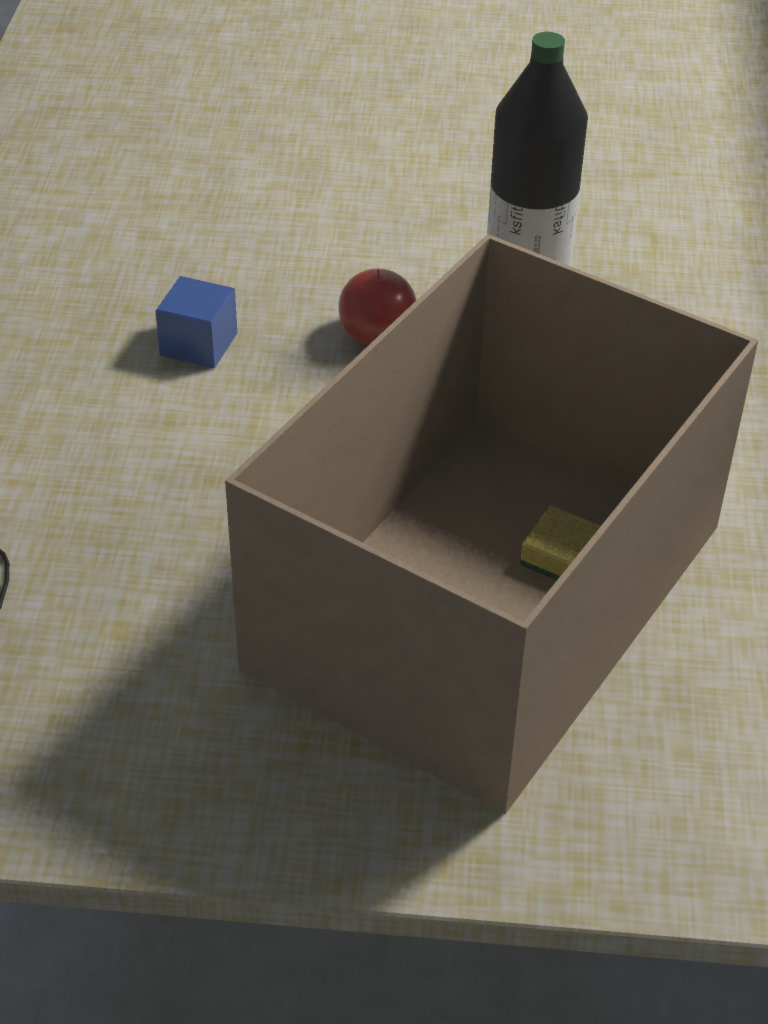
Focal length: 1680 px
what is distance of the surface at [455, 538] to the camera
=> 5.0 feet
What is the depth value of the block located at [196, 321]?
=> 5.4 feet
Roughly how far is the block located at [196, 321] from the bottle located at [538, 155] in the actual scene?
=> 1.2 feet
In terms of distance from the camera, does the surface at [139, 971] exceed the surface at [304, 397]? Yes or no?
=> yes
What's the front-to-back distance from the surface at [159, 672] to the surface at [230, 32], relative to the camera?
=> 2.5 feet
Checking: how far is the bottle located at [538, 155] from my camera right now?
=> 5.2 feet
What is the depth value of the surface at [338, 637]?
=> 4.3 feet
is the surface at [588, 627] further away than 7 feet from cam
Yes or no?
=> no
